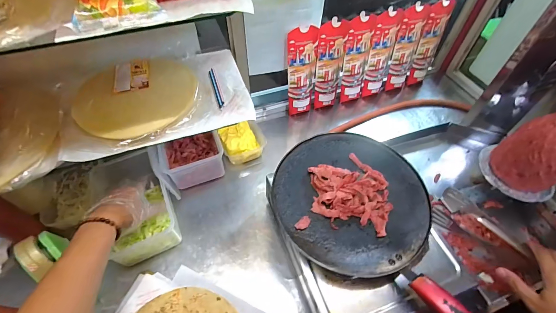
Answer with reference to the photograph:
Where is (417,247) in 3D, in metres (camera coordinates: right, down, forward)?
(0.243, 0.159, 0.472)

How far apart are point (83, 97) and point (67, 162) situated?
0.14 meters

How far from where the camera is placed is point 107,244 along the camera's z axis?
43.6 cm

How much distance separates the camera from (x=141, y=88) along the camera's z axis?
21.13 inches

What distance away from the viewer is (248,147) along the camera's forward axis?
0.75 metres

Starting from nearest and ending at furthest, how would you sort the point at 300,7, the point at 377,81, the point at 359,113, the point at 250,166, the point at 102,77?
the point at 102,77 → the point at 300,7 → the point at 250,166 → the point at 377,81 → the point at 359,113

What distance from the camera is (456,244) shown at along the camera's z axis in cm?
56.0

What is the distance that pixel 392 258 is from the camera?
462 mm

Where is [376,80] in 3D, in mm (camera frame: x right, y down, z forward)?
(322, -247, 887)

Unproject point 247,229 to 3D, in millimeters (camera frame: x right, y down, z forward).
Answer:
(-71, 173, 642)

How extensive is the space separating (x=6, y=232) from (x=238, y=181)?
0.49m

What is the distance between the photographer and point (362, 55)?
0.81 m

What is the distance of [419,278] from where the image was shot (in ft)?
1.41

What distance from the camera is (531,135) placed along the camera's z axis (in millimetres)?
501

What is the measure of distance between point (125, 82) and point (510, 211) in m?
0.89

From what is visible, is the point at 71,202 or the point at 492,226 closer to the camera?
the point at 492,226

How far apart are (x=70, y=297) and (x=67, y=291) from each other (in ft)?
0.03

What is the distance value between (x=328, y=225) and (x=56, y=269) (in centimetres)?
41.5

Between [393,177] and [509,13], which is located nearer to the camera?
[393,177]

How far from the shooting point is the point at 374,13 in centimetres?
73.4

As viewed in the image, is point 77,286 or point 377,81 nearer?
point 77,286

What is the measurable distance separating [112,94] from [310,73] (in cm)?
50.5

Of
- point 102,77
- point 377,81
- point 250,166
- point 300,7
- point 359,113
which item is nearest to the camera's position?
point 102,77
